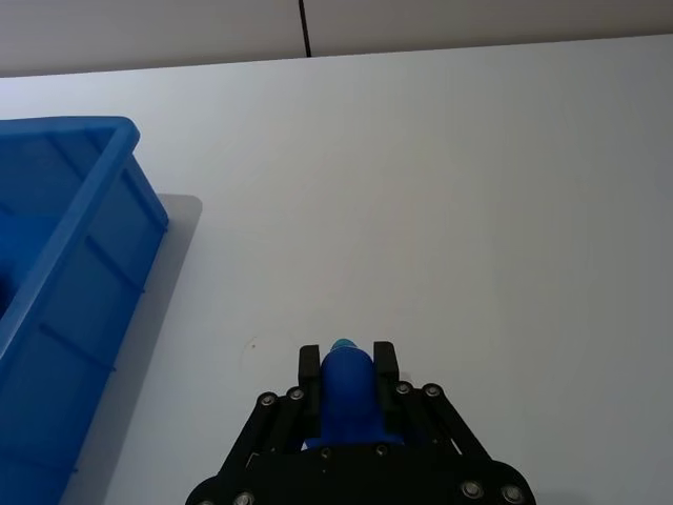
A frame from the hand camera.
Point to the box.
(62,275)
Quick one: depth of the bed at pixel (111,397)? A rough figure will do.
bed not found
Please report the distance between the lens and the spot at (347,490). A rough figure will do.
4 inches
